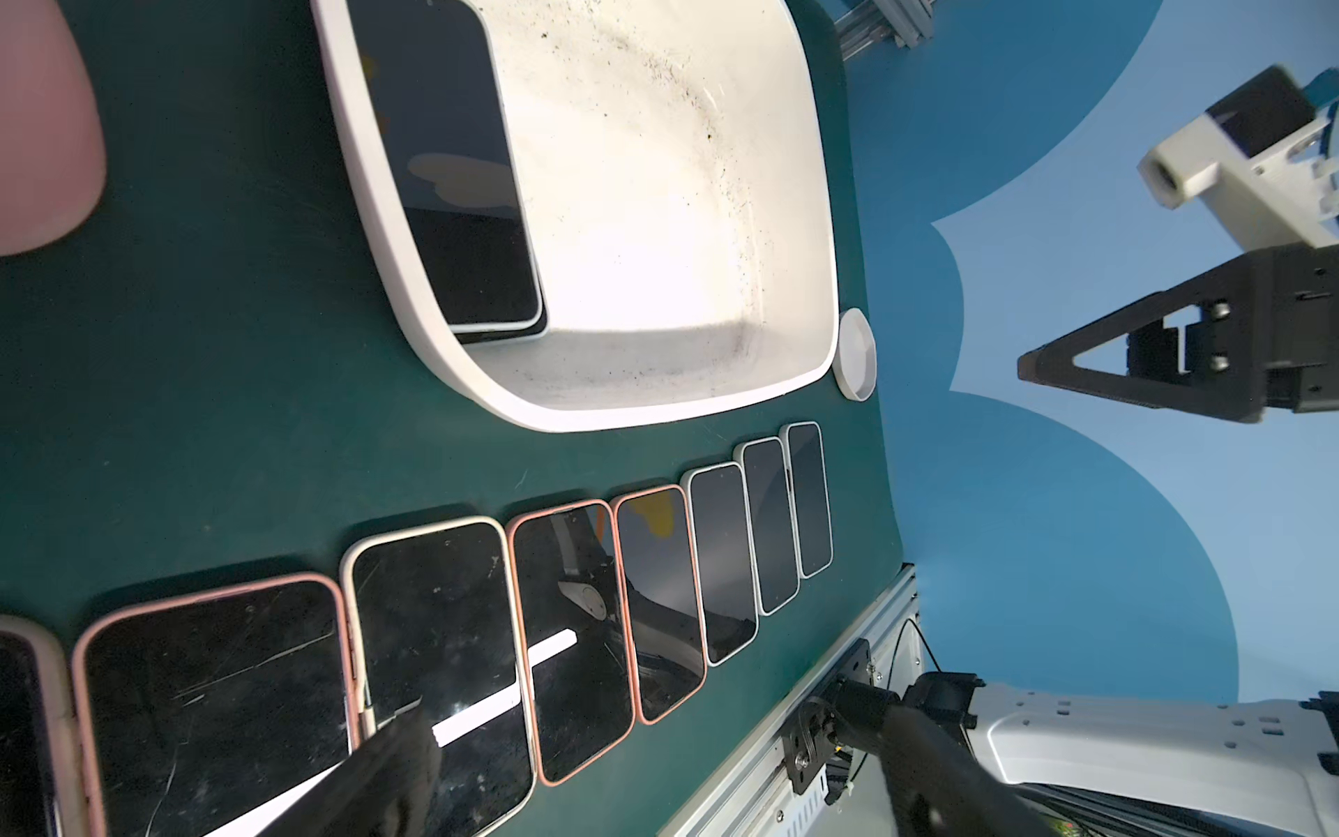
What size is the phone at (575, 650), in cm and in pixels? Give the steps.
True size ≈ 14.8 cm
Edges: (557, 507), (590, 762)
Apparent size = √((590 − 557)² + (762 − 507)²) = 257 px
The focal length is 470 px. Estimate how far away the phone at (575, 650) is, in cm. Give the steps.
Distance from the camera = focal length × true size / apparent size = 470 × 14.8 / 257 = 27.1 cm
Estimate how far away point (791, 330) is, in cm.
40.3
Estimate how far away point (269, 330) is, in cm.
19.4
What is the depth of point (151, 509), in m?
0.168
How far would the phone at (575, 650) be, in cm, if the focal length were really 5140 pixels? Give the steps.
Distance from the camera = focal length × true size / apparent size = 5140 × 14.8 / 257 = 296.0 cm
